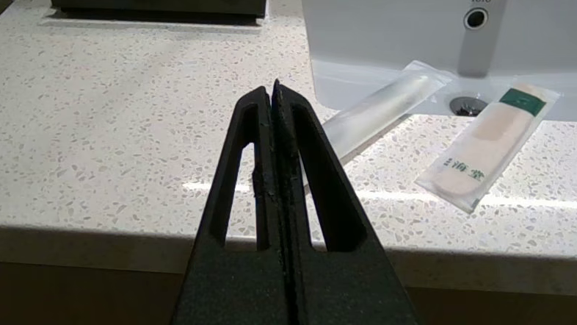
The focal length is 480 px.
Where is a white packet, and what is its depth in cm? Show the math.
Position in the image: (461, 175)
Edges: (470, 125), (512, 157)
Size in the image = √((512 - 470)² + (157 - 125)²) = 53 px
Physical size ≈ 3.8 cm
Depth = focal length · physical size / size in the image = 480 · 3.8 / 53 = 34.4 cm
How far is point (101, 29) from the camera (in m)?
0.471
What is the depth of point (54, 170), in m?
0.316
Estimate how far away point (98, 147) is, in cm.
33.4
